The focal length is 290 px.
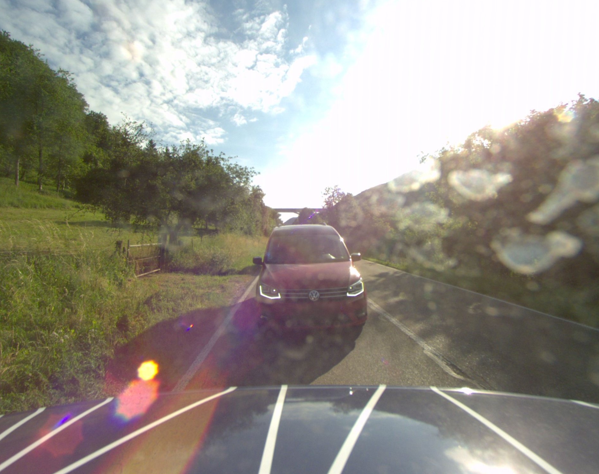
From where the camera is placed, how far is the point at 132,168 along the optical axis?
14.3 meters

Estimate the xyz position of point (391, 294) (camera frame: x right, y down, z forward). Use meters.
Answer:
(2.47, 1.57, 8.01)

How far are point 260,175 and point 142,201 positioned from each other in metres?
6.43

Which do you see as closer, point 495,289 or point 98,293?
point 98,293

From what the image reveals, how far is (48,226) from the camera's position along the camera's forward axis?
66.7ft

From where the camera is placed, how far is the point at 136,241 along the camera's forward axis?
21626 mm

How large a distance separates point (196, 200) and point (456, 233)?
14331 mm

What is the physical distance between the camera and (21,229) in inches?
709

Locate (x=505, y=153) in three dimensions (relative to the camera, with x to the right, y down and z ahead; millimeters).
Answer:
(7922, -3237, 11763)

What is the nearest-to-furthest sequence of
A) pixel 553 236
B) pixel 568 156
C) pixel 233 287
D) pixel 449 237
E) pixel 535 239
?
pixel 233 287, pixel 568 156, pixel 553 236, pixel 535 239, pixel 449 237

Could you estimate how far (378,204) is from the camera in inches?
1172

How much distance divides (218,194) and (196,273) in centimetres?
530

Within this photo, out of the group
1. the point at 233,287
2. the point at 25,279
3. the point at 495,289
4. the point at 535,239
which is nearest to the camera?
the point at 25,279

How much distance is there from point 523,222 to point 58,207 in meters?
39.3

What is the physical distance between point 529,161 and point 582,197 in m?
1.97

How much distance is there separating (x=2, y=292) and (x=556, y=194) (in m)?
15.4

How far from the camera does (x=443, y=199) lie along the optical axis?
69.2 feet

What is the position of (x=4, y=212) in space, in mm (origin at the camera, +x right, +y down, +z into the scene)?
(-23596, -1918, 21998)

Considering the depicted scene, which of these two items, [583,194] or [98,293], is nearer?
[98,293]

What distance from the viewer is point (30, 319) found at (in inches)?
170

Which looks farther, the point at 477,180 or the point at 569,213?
the point at 477,180

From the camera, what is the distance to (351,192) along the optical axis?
67.8 metres

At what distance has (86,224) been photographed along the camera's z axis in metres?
24.7
